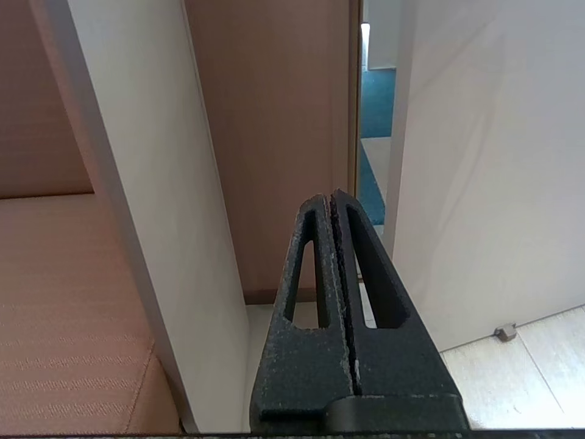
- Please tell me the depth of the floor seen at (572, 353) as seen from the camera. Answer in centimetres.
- 88.4 centimetres
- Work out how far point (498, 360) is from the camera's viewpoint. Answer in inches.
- 35.2 inches
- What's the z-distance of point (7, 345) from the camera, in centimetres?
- 51.2 centimetres
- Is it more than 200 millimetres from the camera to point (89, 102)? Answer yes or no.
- yes
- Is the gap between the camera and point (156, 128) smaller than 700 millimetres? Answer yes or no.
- yes
